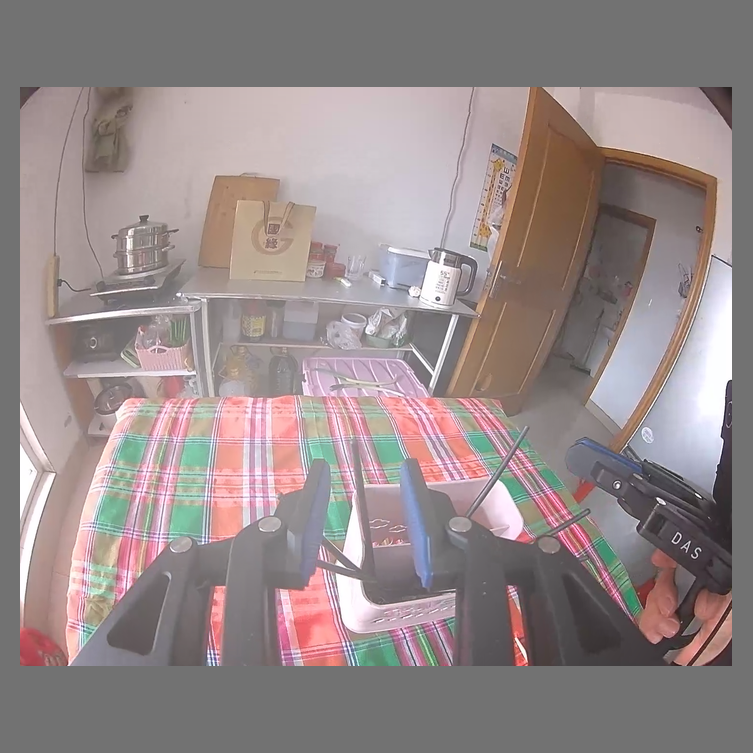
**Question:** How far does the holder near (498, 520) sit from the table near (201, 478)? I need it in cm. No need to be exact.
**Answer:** That's roughly 36 centimetres.

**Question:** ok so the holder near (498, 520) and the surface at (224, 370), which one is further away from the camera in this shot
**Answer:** The surface at (224, 370) is farther.

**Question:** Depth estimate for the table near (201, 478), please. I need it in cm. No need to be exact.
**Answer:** The camera is 33 centimetres from the table near (201, 478).

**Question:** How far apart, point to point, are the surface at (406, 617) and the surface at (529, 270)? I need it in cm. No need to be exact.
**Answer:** Looks like 149 centimetres.

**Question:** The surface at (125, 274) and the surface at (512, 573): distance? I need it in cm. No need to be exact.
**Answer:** About 130 centimetres, straight-line.

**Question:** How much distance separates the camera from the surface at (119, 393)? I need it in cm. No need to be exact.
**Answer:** It's 99 centimetres away.

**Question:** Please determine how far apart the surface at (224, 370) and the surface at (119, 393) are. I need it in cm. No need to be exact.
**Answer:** The distance is about 55 centimetres.

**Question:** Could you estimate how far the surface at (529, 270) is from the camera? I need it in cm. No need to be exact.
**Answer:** 127 centimetres, roughly.

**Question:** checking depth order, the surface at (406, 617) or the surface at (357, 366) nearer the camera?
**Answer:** Pretty sure it's the surface at (406, 617).

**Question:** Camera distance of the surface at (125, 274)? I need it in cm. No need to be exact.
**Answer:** Around 78 centimetres.

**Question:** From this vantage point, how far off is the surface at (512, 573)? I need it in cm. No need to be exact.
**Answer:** I'd say 6 centimetres.

